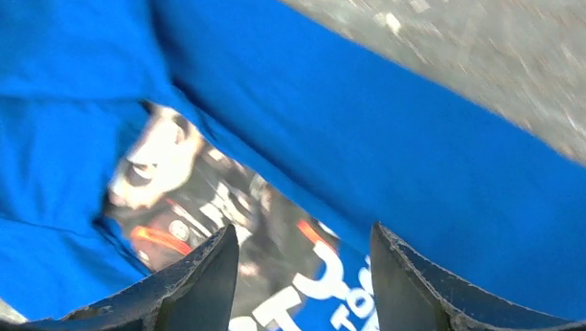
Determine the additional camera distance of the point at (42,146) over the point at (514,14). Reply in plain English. I'd say 7.0 cm.
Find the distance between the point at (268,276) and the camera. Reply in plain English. It's about 24.8 cm away.
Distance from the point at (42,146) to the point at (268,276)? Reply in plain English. About 18.4 cm, straight-line.
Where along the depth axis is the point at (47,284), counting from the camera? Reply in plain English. Approximately 28.6 cm.
